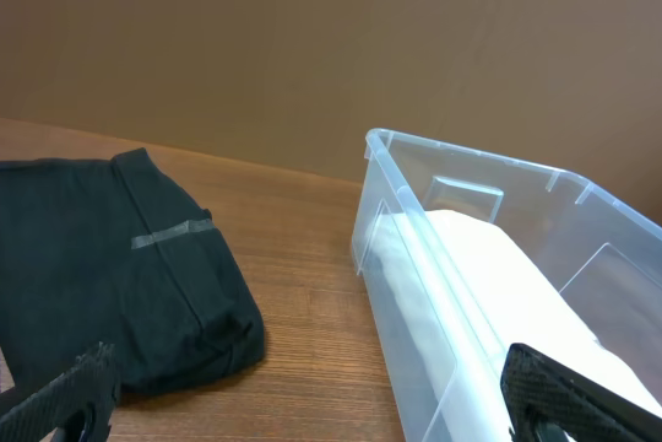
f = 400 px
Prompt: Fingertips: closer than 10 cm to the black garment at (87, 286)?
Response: No.

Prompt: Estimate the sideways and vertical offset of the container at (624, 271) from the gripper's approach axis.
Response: 30.6 cm to the right, 14.2 cm down.

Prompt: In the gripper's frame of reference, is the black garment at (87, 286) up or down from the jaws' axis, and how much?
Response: 8.9 cm down.

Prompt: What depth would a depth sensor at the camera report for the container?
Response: 38.7 cm.

